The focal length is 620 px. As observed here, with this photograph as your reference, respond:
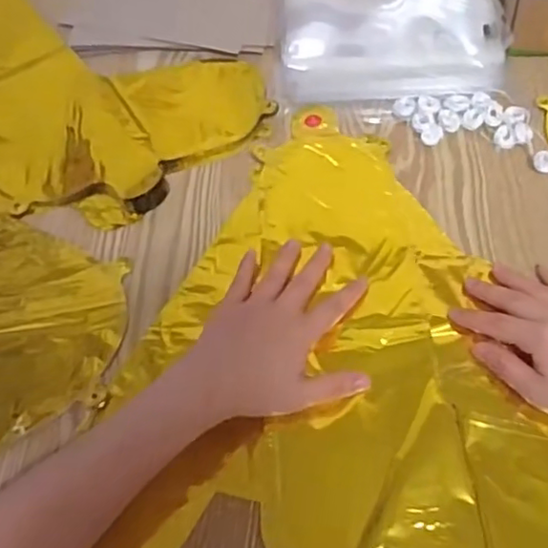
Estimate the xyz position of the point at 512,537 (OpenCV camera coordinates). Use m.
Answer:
(0.155, 0.170, 0.386)

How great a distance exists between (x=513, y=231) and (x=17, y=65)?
1.617 feet

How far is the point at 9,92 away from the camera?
0.62m

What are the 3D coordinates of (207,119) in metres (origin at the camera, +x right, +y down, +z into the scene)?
(-0.058, -0.142, 0.575)

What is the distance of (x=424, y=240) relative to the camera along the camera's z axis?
19.36 inches

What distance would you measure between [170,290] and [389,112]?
0.835ft

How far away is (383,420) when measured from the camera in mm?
432

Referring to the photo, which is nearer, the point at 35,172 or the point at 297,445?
the point at 297,445

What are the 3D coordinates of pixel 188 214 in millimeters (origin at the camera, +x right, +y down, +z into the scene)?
(-69, -51, 537)

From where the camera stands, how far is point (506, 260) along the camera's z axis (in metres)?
0.48

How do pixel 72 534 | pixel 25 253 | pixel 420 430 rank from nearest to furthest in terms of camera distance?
pixel 72 534
pixel 420 430
pixel 25 253

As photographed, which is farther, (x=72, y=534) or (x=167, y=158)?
(x=167, y=158)

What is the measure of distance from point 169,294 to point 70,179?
0.477 feet

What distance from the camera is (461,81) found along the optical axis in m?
0.56

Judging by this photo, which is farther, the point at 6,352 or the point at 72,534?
the point at 6,352

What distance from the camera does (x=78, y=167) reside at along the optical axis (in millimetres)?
562

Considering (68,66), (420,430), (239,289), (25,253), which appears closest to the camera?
(420,430)

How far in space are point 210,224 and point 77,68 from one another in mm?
226

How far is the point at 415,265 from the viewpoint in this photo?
484 mm

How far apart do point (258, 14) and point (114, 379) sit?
388 millimetres

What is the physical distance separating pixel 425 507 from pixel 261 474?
4.39 inches

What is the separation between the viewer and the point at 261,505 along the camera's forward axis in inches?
16.40

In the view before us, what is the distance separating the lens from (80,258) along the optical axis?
0.53 meters
